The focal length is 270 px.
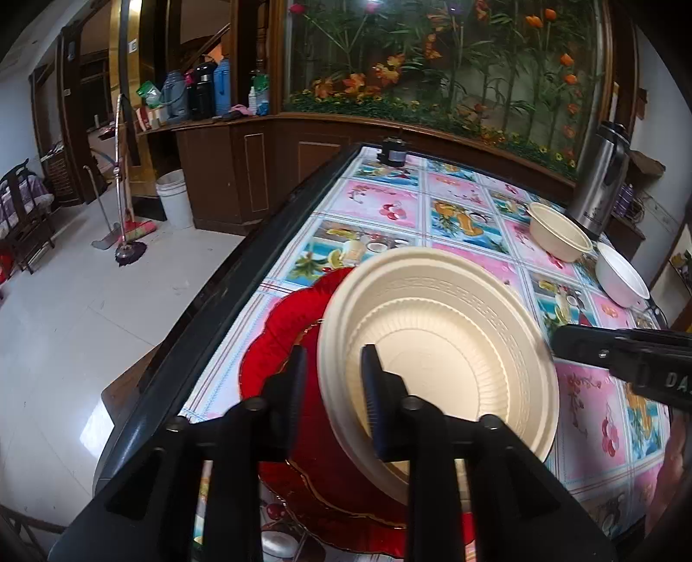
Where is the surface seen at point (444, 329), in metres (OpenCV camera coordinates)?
(0.072, 0.030, 0.159)

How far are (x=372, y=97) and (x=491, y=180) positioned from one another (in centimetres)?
86.4

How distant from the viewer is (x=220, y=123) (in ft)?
3.653

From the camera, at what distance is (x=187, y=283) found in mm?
1253

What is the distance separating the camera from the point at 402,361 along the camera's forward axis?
0.475 feet

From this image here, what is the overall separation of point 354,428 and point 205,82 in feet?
5.721

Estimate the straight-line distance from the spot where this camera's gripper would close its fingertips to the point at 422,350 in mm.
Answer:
58

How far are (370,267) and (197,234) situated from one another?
1.726 meters

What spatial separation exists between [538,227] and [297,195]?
395 mm

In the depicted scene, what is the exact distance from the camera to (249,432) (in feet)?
0.218

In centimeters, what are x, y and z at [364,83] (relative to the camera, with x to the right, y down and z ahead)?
(15.6, -96.8, 102.3)

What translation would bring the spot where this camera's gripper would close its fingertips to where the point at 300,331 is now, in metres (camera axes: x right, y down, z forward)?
(-0.020, -0.004, 0.035)

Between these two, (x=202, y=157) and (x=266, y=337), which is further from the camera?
(x=202, y=157)

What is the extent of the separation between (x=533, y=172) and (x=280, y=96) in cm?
137.8

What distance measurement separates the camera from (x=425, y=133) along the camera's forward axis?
1074 millimetres

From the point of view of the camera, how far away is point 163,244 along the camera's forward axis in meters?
1.492

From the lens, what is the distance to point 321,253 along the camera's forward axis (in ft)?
0.951

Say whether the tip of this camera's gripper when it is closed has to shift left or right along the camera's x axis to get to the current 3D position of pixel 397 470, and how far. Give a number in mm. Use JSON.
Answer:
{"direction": "right", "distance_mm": 25}

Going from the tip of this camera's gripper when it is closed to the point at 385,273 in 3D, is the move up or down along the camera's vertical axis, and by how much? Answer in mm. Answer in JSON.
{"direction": "up", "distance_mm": 40}

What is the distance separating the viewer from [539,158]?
0.983 m

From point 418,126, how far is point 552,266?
3.524ft

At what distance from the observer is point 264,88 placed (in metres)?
1.083

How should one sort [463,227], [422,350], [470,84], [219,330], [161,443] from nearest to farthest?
1. [161,443]
2. [422,350]
3. [219,330]
4. [463,227]
5. [470,84]

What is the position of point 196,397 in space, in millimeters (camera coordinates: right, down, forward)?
(-97, 82, 161)

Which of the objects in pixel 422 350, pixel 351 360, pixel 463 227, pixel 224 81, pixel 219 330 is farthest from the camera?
pixel 224 81

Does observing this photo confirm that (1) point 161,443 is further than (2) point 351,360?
No

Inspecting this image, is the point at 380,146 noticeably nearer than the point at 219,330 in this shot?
No
